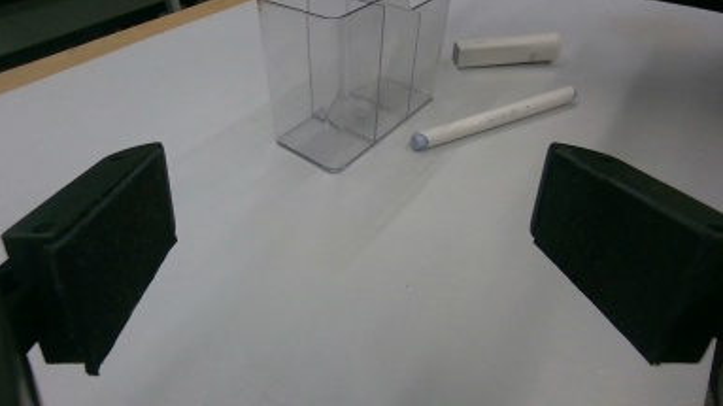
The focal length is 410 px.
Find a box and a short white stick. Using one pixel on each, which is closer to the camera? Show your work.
Box: at (352, 57), depth: about 22.4 cm
Short white stick: at (504, 48), depth: about 35.8 cm
Compare the depths: 22.4 < 35.8
Closer to the camera: box
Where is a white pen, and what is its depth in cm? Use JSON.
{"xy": [493, 118], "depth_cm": 29.4}
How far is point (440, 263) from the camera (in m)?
0.213
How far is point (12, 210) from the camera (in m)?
0.254
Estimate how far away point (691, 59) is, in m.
0.368
